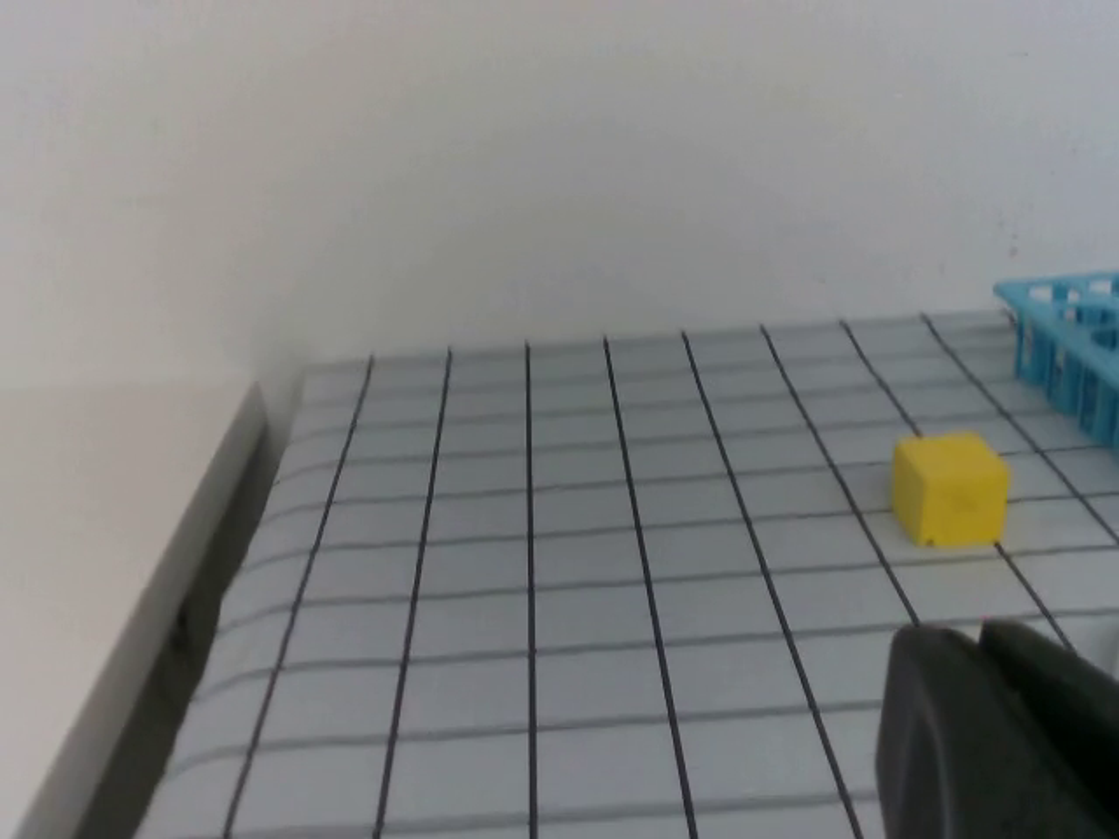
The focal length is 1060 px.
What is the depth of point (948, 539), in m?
0.474
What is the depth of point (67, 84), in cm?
64.5
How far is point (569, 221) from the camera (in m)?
0.683
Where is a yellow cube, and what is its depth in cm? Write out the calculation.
Position in the image: (948, 488)
Edge pixels: (890, 490), (1007, 490)
Span in pixels = 1007 - 890 = 117 px
True span ≈ 5.2 cm
Depth = focal length · true span / span in pixels = 1060 · 5.2 / 117 = 47.1 cm
